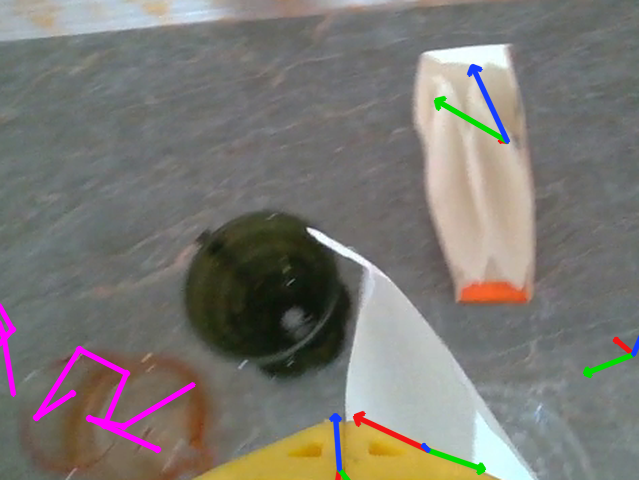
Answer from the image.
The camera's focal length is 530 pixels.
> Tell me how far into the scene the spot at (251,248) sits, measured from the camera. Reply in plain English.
About 37.5 cm.
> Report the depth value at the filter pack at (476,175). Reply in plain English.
Close to 32.2 cm.
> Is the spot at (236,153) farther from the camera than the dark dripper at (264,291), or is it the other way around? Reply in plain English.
That's the spot at (236,153).
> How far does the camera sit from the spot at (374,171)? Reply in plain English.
Depth: 45.8 cm.
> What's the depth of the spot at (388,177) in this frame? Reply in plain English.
Somewhere near 45.3 cm.
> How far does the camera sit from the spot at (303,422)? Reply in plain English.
Around 38.2 cm.
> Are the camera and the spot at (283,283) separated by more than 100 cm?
no
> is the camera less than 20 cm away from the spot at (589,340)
no
